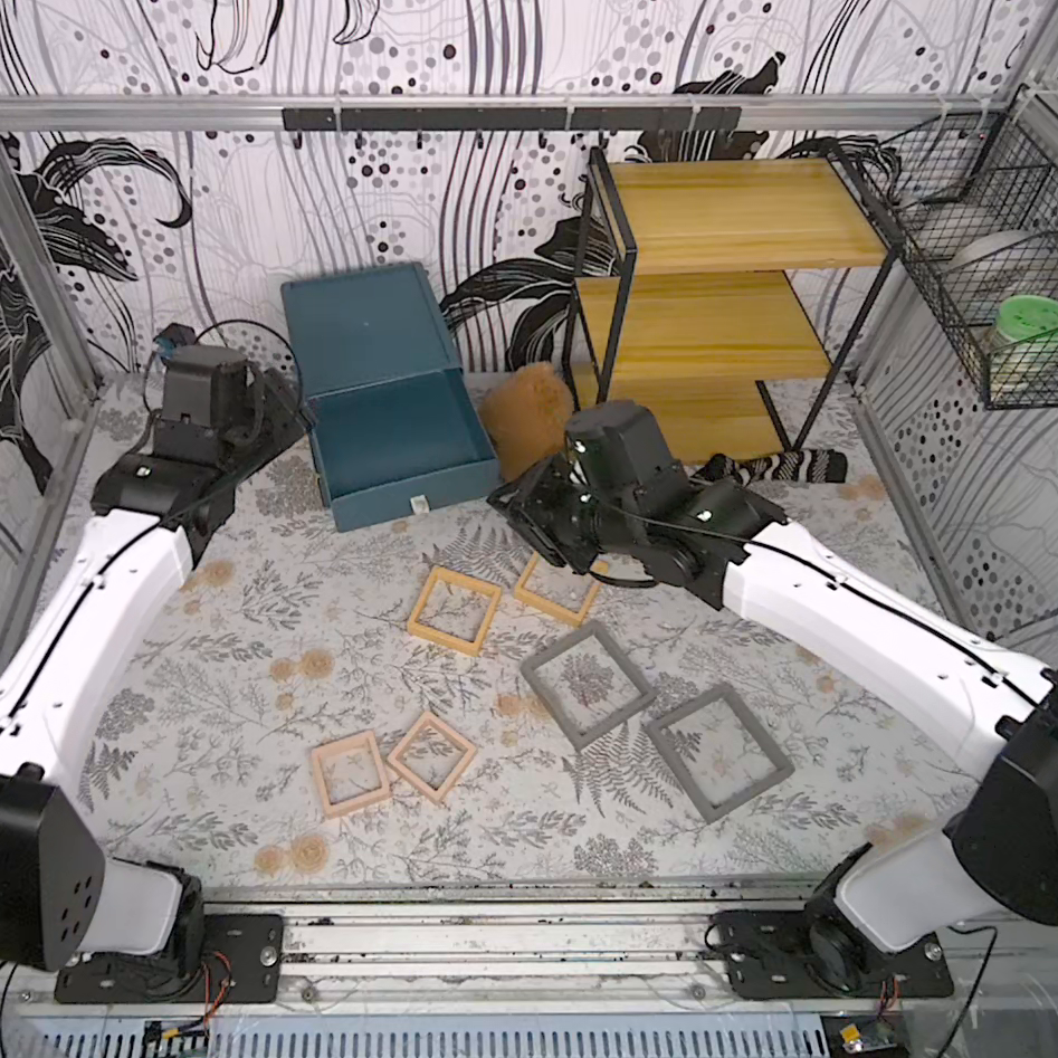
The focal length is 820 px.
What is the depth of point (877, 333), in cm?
119.6
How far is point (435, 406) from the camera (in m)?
0.994
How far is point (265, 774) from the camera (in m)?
0.868
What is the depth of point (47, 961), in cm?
43.8
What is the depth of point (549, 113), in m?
0.922
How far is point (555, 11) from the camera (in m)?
0.875
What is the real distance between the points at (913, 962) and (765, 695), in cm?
26.6
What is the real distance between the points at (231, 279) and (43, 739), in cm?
81.7
